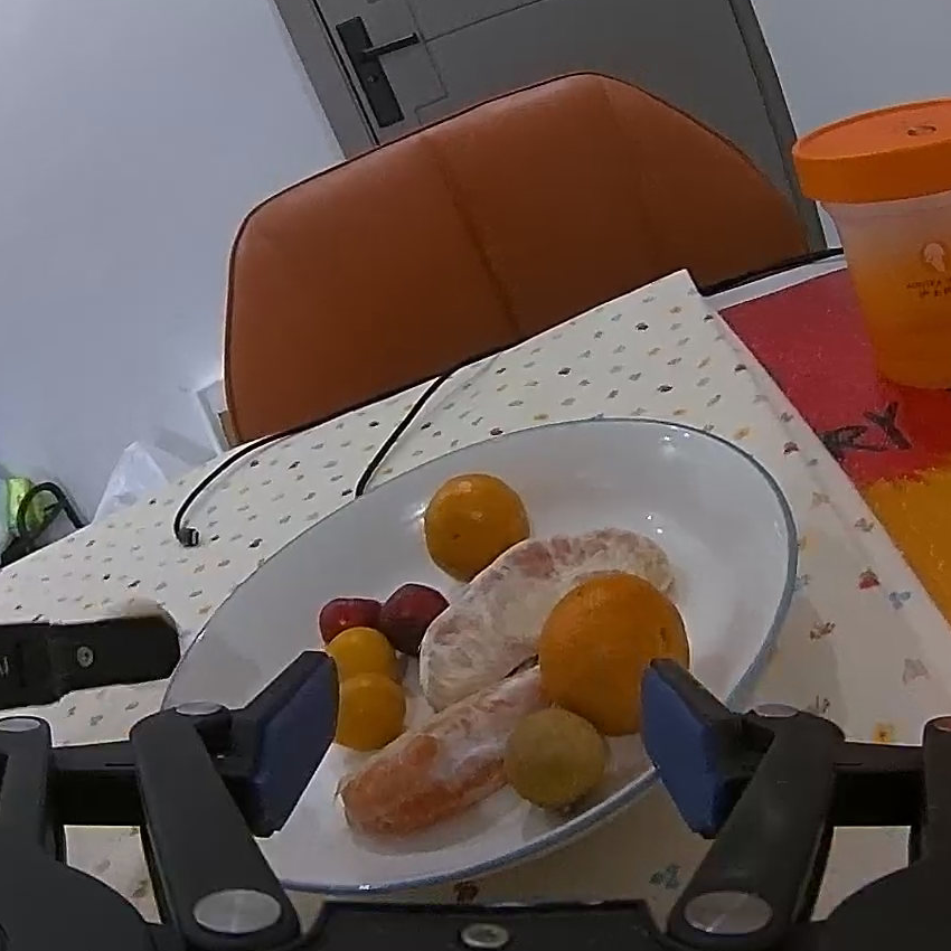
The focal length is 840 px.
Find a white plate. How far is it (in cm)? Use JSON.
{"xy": [675, 482], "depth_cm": 27.9}
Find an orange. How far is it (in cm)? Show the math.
Location: (613, 623)
Endpoints: (565, 707), (656, 590)
Apparent size = √((656 − 565)² + (707 − 590)²) = 148 px
Real size ≈ 3.8 cm
Distance = focal length × real size ÷ apparent size = 840 × 3.8 ÷ 148 = 21.6 cm
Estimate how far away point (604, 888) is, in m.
0.18
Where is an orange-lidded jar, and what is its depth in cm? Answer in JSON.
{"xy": [917, 184], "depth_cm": 26.2}
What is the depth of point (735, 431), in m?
0.34
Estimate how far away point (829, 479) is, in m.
0.28
